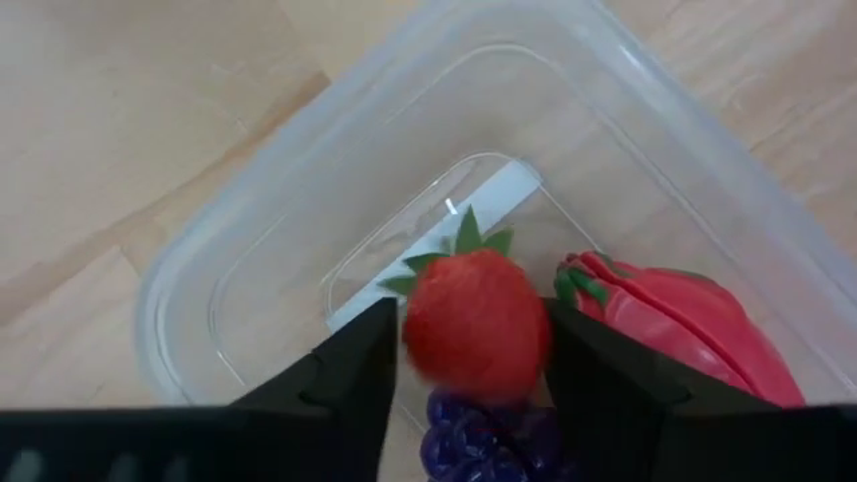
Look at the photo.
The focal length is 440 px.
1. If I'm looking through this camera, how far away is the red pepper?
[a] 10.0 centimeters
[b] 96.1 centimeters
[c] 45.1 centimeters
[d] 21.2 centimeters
[a] 10.0 centimeters
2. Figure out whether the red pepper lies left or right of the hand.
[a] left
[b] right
[b] right
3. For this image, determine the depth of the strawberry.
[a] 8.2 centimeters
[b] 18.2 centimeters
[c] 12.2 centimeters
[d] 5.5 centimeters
[a] 8.2 centimeters
